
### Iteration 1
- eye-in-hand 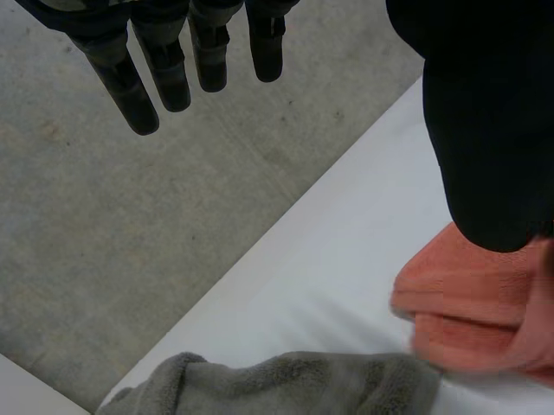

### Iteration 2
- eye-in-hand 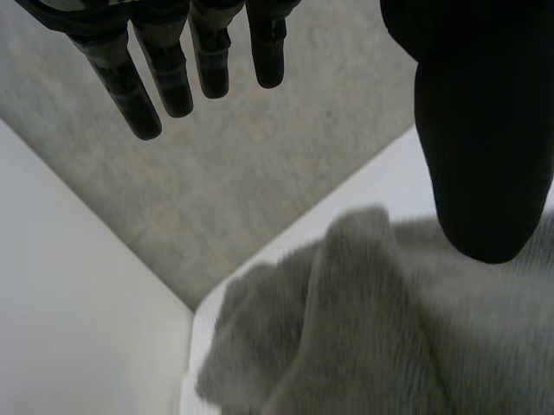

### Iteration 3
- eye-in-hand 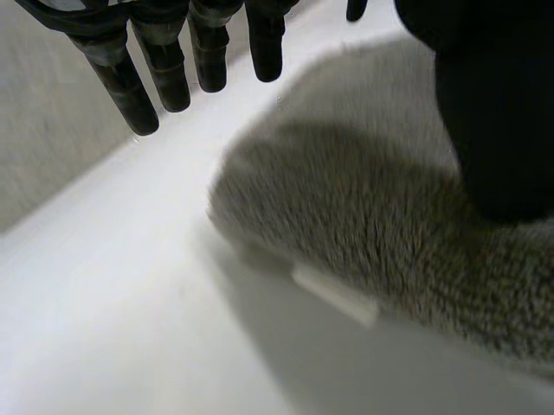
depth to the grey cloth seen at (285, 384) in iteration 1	32 cm
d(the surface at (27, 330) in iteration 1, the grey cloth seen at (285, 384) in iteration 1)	52 cm
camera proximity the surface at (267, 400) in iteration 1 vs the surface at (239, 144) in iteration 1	the surface at (267, 400) in iteration 1
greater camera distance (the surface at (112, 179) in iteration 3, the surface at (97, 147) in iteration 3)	the surface at (97, 147) in iteration 3
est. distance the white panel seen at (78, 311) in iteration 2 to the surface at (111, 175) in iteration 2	22 cm
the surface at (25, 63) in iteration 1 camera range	56 cm
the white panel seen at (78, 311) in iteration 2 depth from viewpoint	32 cm
